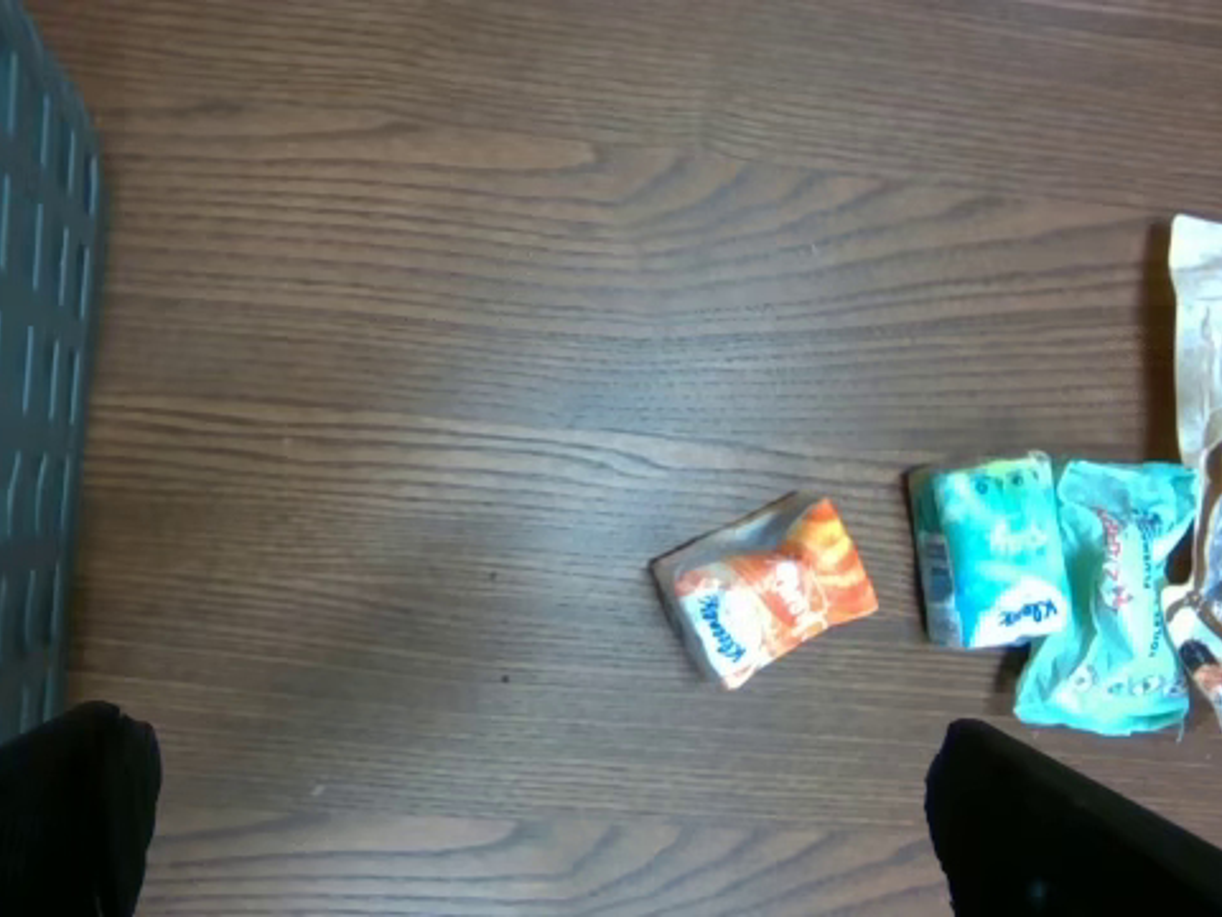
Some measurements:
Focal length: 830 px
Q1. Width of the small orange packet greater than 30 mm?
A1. Yes.

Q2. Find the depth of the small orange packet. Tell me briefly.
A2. The depth of the small orange packet is 316 mm.

